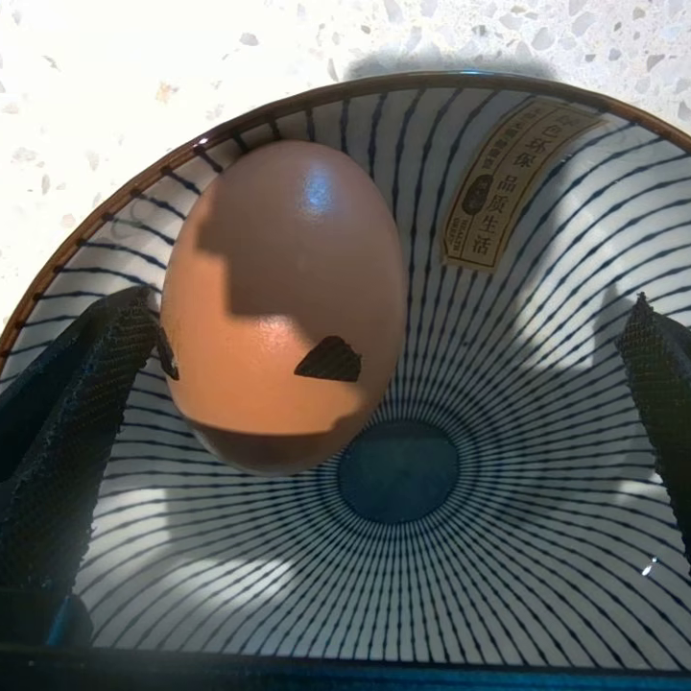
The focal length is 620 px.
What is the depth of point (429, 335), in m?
0.146
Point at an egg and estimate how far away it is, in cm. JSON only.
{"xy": [284, 281], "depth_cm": 9.5}
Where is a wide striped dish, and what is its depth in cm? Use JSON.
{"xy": [502, 564], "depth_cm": 16.7}
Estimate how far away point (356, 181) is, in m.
0.104
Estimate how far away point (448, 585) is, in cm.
16.7
